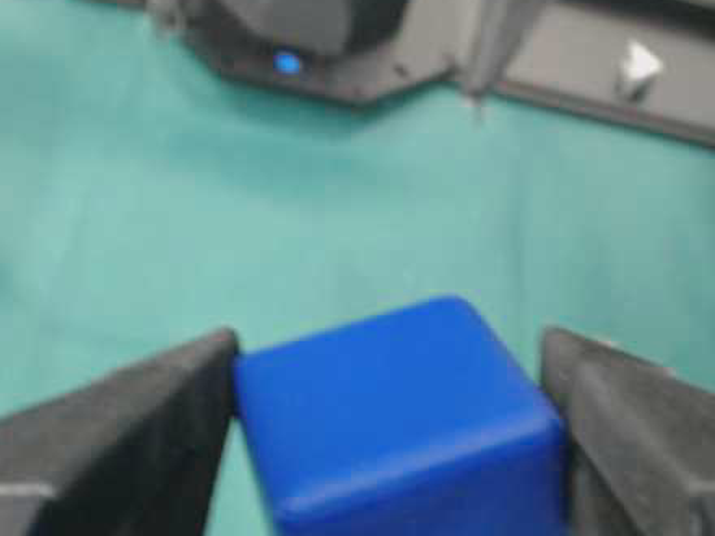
[request] I'm trying to figure out if the spot at (319,211) or the blue block at (403,484) is closer to the camera. Which? Tell me briefly.
[reply] The blue block at (403,484) is closer.
[request] If I'm looking through this camera, how far away is the spot at (707,494) in inches? Round it. Tell me briefly.
[reply] It's roughly 4 inches from the lens.
[request] Find the distance between the blue block at (403,484) and the spot at (649,233). (Unit: inches) Round it. Tell me briefly.
[reply] That's roughly 21 inches.
[request] Estimate how far from the lens the spot at (51,249) is. (Unit: inches) Round it. Tell me briefly.
[reply] 20 inches from the camera.
[request] Note to self: check how much farther the spot at (655,262) is from the camera than the spot at (36,460). (Unit: inches) Round it. Tell me briefly.
[reply] The spot at (655,262) sits 20 inches further back.
